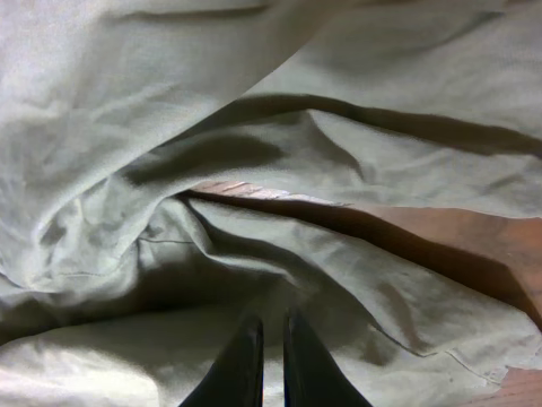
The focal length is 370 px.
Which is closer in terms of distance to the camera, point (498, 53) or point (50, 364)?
point (498, 53)

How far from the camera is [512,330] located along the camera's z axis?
0.183 m

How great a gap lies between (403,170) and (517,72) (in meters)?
0.063

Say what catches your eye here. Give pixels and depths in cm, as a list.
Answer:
- creased cloth [138, 135]: 17.7 cm

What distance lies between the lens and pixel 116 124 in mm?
179

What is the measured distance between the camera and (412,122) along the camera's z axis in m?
0.173

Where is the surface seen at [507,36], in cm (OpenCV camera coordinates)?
(10.1, -7.1, 15.5)

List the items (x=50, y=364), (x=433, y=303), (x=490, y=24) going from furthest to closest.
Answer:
(x=50, y=364) > (x=433, y=303) > (x=490, y=24)

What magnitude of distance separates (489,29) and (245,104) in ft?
0.367

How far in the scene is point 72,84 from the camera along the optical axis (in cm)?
18.3

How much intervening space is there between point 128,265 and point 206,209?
57 mm

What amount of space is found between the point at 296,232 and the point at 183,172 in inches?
2.58

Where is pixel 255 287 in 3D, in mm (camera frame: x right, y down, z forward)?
(-8, 47, 203)

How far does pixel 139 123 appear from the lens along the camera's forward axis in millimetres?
177

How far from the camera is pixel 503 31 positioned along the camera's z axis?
15.4 cm

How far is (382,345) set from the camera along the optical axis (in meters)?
0.170

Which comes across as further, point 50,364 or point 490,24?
point 50,364

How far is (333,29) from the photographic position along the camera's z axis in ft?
0.537
